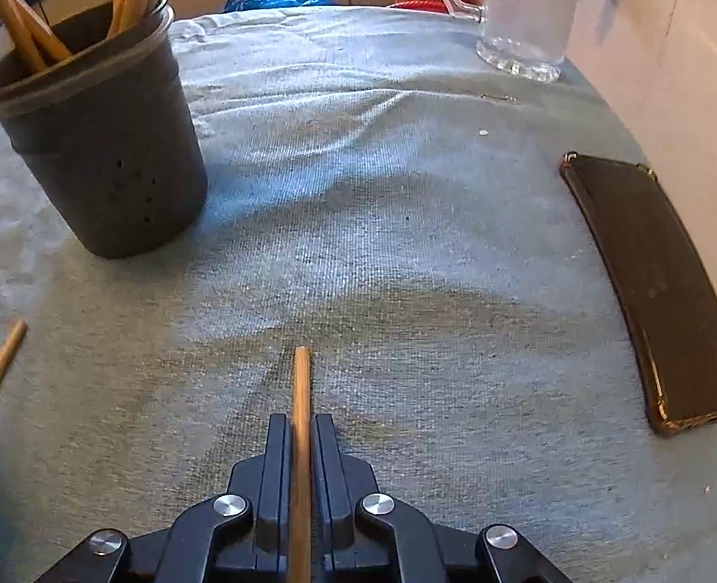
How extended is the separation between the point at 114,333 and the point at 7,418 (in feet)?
0.216

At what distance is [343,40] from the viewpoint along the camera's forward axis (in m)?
0.294

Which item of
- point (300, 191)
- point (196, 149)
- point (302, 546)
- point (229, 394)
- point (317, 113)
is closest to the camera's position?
point (302, 546)

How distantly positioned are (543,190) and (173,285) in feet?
0.628

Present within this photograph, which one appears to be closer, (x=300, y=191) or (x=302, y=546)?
(x=302, y=546)

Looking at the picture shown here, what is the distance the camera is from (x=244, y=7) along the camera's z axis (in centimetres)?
62.0

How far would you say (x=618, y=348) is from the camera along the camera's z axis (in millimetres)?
148

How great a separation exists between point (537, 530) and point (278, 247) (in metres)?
0.150

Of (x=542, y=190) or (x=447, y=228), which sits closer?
(x=447, y=228)

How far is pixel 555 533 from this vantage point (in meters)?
0.108

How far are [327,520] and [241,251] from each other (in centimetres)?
12.1

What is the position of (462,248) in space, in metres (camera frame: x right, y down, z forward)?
(0.046, -0.019, 0.171)

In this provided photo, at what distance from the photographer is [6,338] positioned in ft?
0.441

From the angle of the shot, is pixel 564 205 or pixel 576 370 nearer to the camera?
pixel 576 370

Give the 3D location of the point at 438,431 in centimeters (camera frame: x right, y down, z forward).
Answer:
(2.8, 4.6, 12.8)

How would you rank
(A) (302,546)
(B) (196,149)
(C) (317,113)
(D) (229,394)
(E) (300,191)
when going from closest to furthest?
(A) (302,546) → (D) (229,394) → (B) (196,149) → (E) (300,191) → (C) (317,113)

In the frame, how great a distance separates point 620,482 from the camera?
117 millimetres

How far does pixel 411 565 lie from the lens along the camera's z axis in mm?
58

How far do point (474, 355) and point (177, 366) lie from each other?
11.0 cm

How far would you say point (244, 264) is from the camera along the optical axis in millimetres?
161

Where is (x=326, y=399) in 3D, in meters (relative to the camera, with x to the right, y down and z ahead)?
(-0.010, 0.037, 0.132)

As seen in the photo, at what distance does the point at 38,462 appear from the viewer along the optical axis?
10.7 cm

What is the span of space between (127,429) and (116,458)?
1.2 cm
